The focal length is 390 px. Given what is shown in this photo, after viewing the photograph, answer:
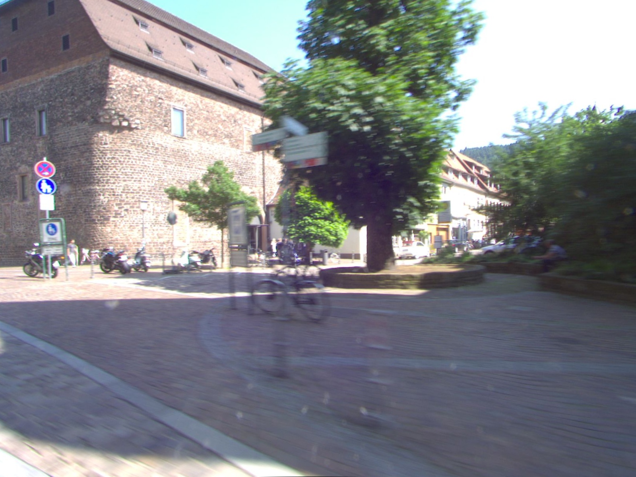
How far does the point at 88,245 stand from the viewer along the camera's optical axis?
2760 centimetres

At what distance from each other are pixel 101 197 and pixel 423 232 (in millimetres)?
27667

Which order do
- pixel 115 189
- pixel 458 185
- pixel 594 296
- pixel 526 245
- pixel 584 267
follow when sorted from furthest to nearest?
pixel 458 185
pixel 115 189
pixel 526 245
pixel 584 267
pixel 594 296

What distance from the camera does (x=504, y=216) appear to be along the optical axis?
18.1 m

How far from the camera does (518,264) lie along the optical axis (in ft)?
47.2

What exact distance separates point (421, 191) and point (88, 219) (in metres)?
24.8

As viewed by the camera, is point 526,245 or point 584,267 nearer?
point 584,267

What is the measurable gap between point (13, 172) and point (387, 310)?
36.1m

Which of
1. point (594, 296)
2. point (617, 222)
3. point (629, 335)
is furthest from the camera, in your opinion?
point (617, 222)

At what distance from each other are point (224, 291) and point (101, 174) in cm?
2127

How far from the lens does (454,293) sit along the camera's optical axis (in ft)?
32.8

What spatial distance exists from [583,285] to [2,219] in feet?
131

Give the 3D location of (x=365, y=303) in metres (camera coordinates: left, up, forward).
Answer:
(-1.06, -1.38, 8.69)

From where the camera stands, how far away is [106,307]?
8.46 metres

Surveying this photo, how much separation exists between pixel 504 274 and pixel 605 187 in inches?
253

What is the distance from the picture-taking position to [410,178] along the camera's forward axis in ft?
42.1

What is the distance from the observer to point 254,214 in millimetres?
21939

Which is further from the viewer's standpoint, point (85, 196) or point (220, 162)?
point (85, 196)

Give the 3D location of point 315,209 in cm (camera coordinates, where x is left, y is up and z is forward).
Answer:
(16, 190, 2695)

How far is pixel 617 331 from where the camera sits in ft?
19.1

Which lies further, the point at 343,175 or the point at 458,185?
the point at 458,185

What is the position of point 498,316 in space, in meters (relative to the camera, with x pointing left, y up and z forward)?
(-3.19, -1.33, 6.97)

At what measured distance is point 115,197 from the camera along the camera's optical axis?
27.5 metres
